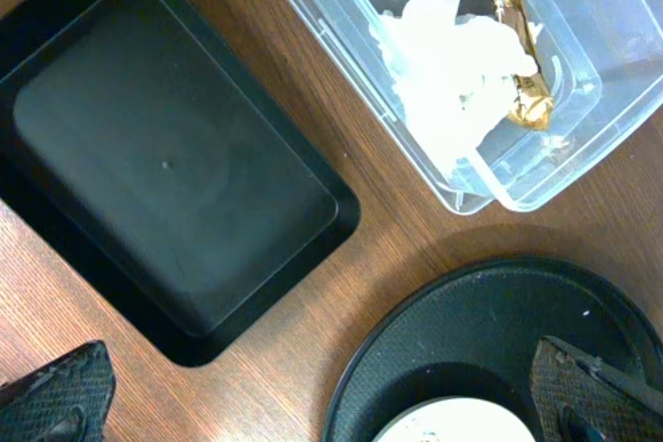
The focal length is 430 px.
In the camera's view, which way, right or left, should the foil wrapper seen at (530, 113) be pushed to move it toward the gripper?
Left.
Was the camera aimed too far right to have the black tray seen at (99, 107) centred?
Yes.
